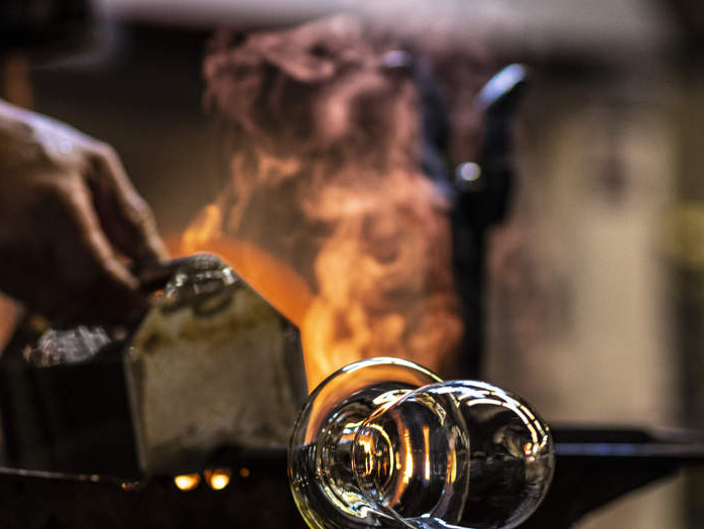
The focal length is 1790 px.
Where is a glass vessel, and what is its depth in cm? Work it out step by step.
Location: (415, 460)
Endpoints: (289, 462), (553, 460)
Apparent size = sqrt((553 - 289)^2 + (462 - 460)^2) = 264 px
Actual size ≈ 12.0 cm
Distance from the camera = focal length * actual size / apparent size = 1790 * 12.0 / 264 = 81.4 cm
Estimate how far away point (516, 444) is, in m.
0.81
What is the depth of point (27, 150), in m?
1.06
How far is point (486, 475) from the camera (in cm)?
80.1
